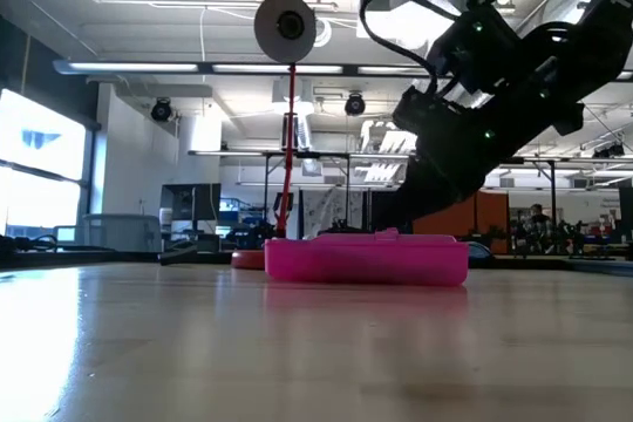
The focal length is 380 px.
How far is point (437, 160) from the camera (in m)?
0.294
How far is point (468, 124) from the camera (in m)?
0.360
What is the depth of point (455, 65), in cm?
36.7
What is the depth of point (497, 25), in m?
0.369
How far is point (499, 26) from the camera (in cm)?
36.9
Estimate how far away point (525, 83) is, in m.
0.349
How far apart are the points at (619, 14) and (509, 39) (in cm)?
10.9
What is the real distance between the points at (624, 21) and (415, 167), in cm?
24.1
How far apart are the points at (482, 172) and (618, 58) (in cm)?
18.0
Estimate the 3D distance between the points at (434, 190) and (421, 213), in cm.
3.0
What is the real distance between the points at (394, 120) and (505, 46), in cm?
11.9
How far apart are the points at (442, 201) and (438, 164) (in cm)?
5.4
